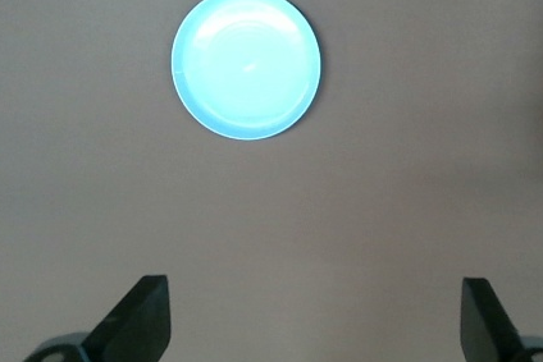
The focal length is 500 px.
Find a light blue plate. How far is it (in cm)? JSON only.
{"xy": [246, 68], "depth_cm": 62.3}
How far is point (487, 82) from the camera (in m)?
0.614
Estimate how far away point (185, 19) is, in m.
0.604
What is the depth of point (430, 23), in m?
0.607
